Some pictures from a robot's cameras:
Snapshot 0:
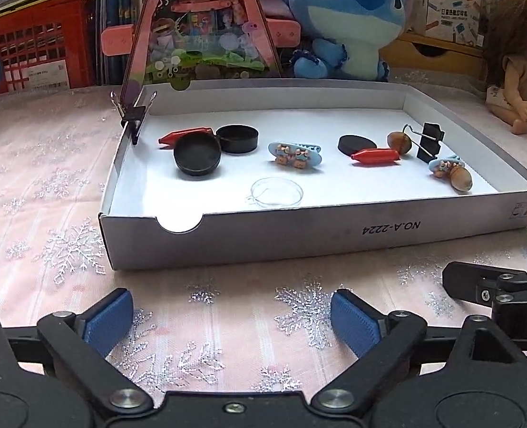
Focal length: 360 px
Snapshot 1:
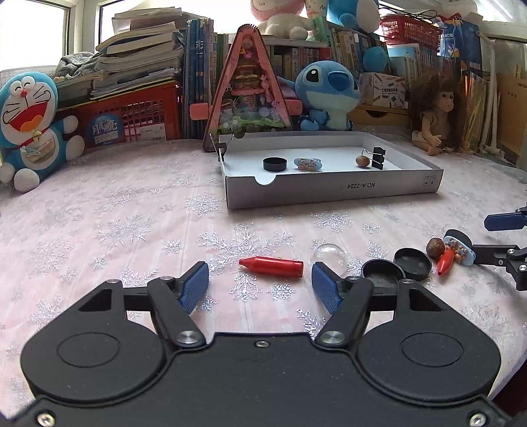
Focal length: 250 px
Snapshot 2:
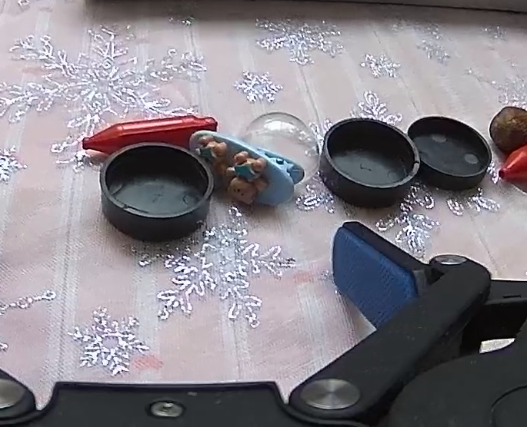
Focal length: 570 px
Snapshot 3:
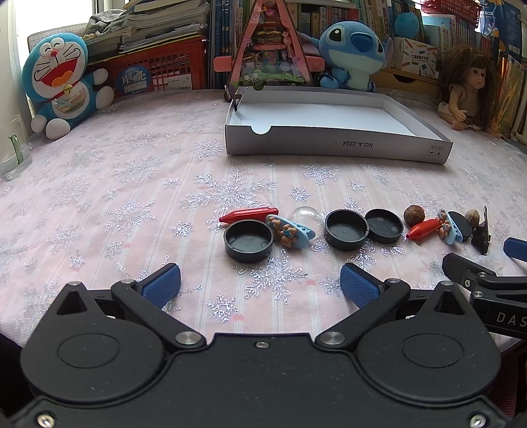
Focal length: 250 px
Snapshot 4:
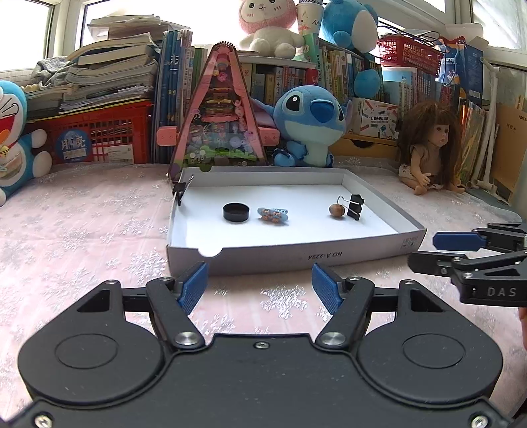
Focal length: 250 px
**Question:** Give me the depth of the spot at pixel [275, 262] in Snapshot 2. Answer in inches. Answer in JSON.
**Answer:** {"value_in": 6.5}

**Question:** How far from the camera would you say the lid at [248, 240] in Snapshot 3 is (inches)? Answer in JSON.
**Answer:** {"value_in": 6.8}

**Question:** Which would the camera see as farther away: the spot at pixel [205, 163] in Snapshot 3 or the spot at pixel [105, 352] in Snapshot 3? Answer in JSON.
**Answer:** {"value": "spot at pixel [205, 163] in Snapshot 3"}

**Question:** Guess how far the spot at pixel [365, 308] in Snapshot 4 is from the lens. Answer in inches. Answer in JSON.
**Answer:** {"value_in": 3.0}

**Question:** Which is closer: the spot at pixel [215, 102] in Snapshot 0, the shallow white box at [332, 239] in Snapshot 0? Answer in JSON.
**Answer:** {"value": "shallow white box at [332, 239] in Snapshot 0"}

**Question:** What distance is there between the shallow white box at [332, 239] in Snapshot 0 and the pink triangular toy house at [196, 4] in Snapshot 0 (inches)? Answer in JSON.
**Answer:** {"value_in": 11.5}

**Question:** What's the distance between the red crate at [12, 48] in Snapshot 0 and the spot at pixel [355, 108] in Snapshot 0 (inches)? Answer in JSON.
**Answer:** {"value_in": 17.8}

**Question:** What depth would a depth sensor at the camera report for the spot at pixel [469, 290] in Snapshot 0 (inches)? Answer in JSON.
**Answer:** {"value_in": 6.0}

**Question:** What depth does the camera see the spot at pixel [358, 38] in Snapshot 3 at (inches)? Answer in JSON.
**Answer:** {"value_in": 14.5}

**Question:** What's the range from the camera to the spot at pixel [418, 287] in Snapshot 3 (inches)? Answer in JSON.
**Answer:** {"value_in": 5.4}

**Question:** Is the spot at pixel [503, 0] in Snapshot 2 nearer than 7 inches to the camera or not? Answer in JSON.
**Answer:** {"value": false}

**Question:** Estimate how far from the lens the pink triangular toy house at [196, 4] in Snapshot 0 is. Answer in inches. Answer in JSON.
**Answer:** {"value_in": 12.7}

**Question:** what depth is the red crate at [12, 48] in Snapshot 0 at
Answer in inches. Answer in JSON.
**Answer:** {"value_in": 13.9}

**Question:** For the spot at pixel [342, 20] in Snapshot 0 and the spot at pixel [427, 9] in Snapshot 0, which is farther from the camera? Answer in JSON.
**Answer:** {"value": "spot at pixel [427, 9] in Snapshot 0"}

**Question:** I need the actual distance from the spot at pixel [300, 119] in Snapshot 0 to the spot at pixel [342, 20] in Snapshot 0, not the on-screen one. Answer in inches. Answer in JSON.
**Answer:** {"value_in": 5.1}

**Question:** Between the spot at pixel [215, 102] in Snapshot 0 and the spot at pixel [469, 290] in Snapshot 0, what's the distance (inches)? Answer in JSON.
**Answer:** {"value_in": 11.4}

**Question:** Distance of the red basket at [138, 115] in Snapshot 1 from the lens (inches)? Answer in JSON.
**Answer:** {"value_in": 18.7}

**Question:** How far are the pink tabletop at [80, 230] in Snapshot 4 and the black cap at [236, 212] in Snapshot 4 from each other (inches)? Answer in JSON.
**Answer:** {"value_in": 8.2}

